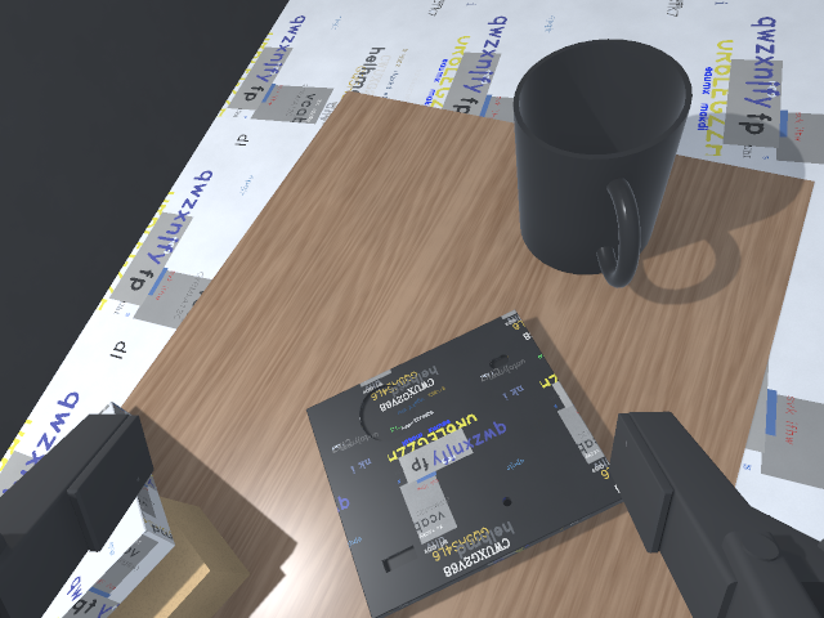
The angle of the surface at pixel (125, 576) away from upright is 26°.
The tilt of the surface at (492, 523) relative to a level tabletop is 0°.
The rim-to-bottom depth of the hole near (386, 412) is 3 mm.
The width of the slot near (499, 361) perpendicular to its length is 6 mm.
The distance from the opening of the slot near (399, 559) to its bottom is 4 mm.
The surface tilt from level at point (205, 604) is 90°.
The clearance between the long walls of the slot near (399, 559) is 7 mm.
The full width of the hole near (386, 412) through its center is 34 mm.
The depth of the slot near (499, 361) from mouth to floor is 4 mm.
